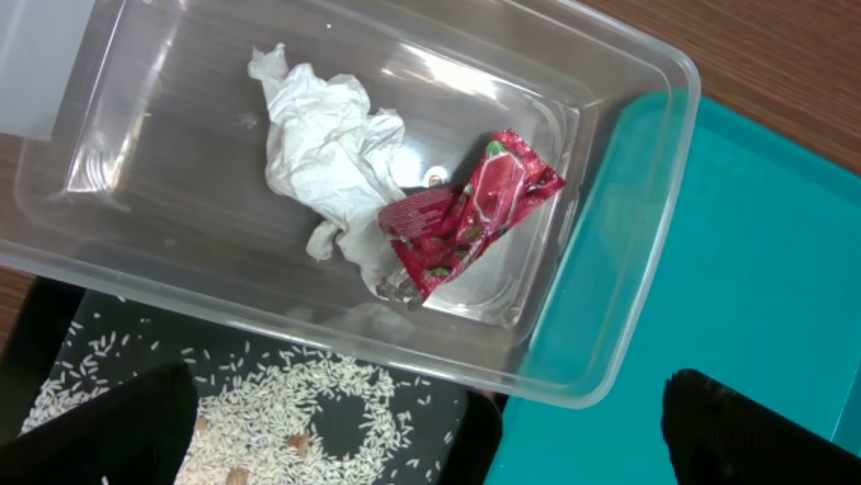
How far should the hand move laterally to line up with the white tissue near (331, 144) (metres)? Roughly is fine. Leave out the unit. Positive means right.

-0.05

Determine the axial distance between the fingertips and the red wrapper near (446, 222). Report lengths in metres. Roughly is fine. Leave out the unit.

0.19

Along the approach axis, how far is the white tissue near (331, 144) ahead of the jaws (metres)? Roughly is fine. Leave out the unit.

0.18

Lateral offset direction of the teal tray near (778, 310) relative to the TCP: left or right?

right

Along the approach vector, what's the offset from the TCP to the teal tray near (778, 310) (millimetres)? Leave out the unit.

242

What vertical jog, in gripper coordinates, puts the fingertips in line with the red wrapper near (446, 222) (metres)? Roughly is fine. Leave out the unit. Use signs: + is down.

0.06

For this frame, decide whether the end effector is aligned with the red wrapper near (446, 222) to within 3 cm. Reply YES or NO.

NO

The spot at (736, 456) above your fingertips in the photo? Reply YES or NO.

NO

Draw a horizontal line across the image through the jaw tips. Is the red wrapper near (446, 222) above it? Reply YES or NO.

YES

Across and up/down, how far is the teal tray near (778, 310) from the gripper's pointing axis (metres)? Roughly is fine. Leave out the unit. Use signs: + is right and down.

[0.27, 0.17]

